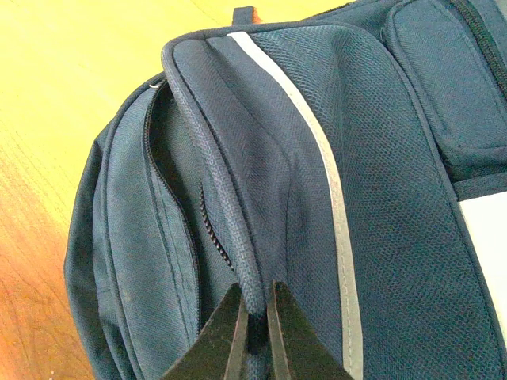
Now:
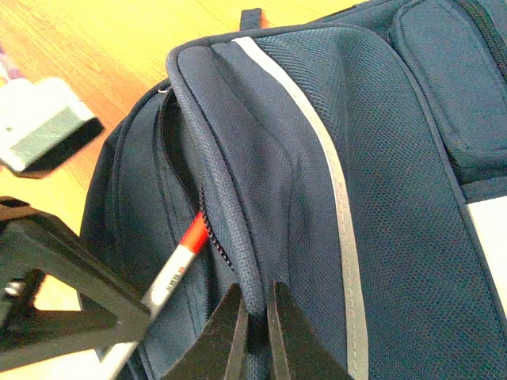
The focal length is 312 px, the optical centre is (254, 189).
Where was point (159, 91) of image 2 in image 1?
[151, 86]
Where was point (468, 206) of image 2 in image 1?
[460, 203]
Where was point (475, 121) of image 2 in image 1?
[466, 119]
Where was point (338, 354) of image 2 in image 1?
[335, 351]
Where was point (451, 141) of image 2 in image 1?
[443, 139]
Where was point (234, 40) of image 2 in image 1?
[229, 35]
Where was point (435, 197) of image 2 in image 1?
[427, 195]
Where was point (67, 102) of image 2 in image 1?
moved
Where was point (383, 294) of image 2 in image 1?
[375, 291]
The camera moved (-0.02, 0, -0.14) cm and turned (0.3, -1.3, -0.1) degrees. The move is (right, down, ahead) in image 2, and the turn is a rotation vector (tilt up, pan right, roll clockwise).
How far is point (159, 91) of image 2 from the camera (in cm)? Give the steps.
In image 1: (151, 86)
Lens distortion: small
Without the rotation = (151, 86) rotated by (-0.3, 1.3, 0.1) degrees = (159, 88)
Shift in y = 88 - 91 = -3 px, too small to triangulate
Depth by eye ~ 19.8 cm
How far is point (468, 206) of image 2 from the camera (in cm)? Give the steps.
In image 1: (460, 203)
Lens distortion: small
Without the rotation = (460, 203) rotated by (-0.3, 1.3, 0.1) degrees = (470, 205)
Shift in x = 470 - 468 = 2 px, too small to triangulate
Depth by eye ~ 16.8 cm
